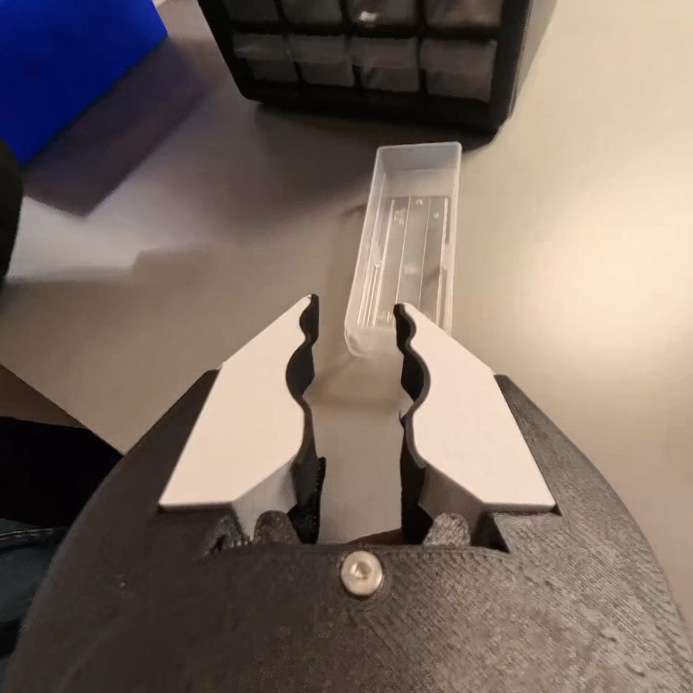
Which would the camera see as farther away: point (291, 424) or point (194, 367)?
point (194, 367)

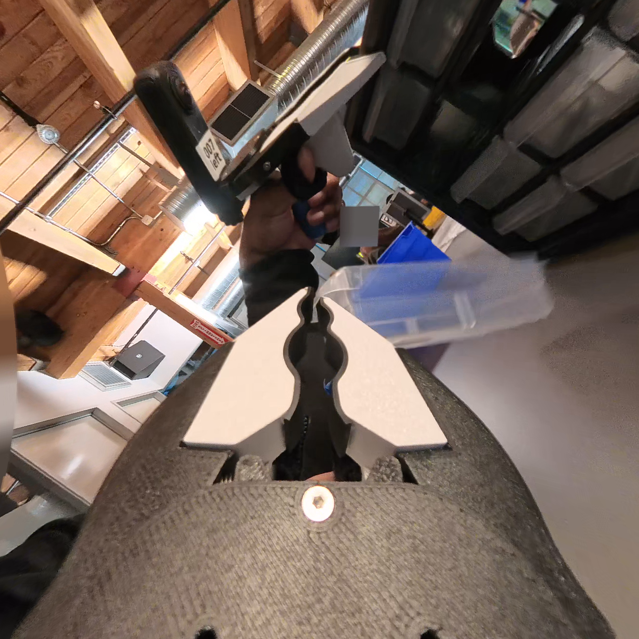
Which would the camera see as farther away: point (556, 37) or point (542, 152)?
point (542, 152)

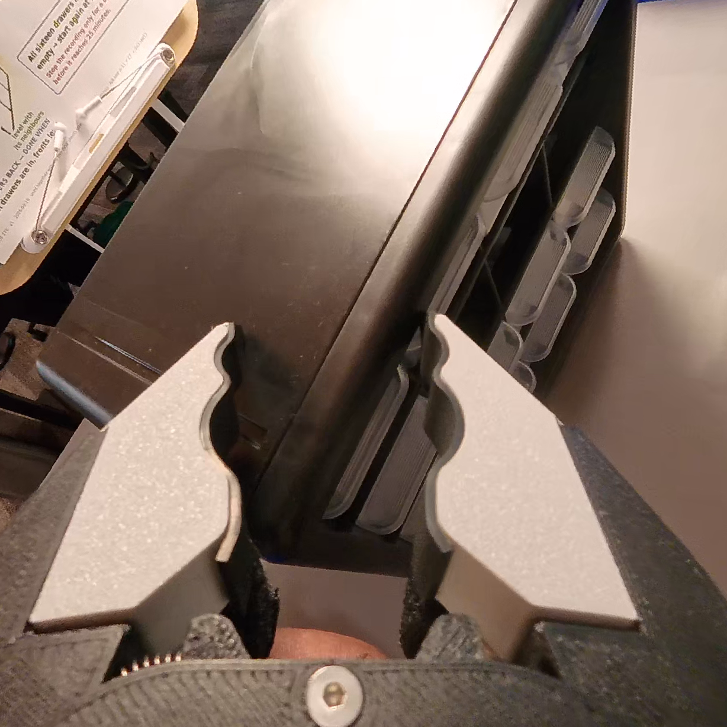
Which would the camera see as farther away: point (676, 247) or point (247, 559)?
point (676, 247)

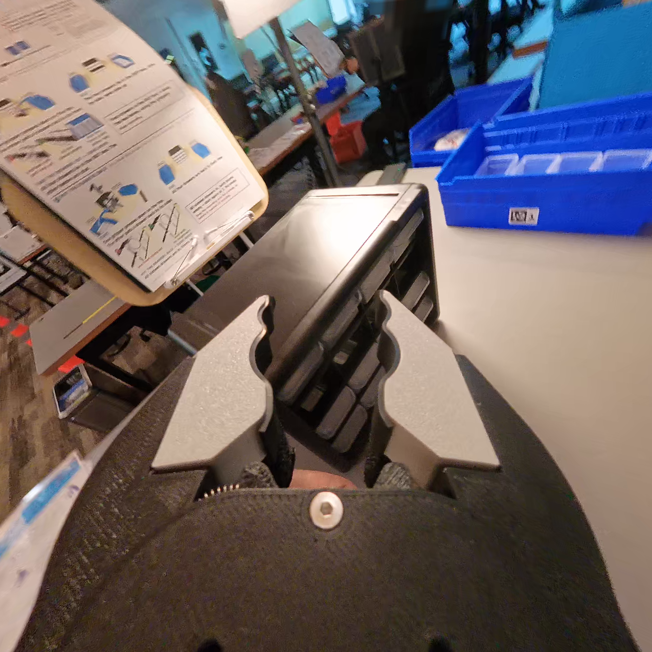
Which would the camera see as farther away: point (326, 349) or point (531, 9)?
point (531, 9)

